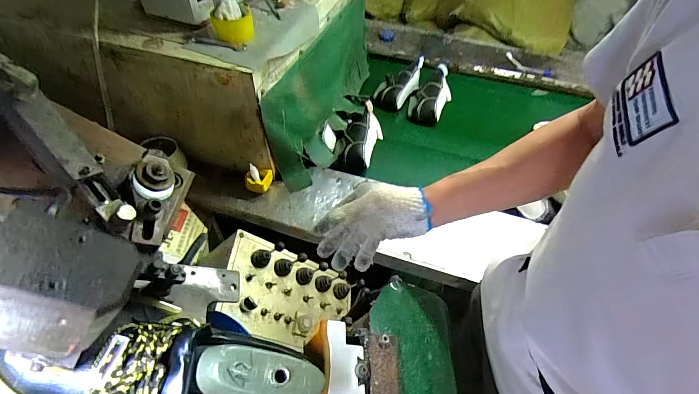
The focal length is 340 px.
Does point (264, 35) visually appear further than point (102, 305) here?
Yes

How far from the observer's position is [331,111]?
3.628ft

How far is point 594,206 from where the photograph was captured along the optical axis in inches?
10.44

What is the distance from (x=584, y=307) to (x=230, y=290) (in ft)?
1.35

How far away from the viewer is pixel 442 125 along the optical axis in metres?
1.24

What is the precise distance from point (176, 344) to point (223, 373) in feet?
0.16

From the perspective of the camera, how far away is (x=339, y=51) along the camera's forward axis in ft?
3.92

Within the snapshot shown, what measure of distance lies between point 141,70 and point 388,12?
1.96 m

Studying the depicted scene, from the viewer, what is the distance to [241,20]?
77.3 cm

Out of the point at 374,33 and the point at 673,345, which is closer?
the point at 673,345

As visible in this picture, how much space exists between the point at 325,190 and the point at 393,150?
322mm

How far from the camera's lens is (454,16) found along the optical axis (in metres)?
2.10

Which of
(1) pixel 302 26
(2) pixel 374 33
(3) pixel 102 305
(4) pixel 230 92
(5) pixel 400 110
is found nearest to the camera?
(3) pixel 102 305

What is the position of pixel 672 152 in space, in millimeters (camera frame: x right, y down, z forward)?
(194, -27, 202)

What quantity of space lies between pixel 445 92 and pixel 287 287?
3.072 ft

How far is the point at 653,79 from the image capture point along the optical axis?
0.740 ft

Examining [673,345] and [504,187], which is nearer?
[673,345]

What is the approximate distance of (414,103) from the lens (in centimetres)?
124.9

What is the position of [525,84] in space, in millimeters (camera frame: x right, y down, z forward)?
(717, -457, 1376)

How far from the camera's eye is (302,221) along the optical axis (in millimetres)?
904

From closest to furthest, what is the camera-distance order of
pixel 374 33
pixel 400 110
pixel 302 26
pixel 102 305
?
pixel 102 305 → pixel 302 26 → pixel 400 110 → pixel 374 33

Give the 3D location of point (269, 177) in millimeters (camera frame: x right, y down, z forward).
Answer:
(-225, -53, 944)

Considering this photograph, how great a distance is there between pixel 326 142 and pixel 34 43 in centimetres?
76.1
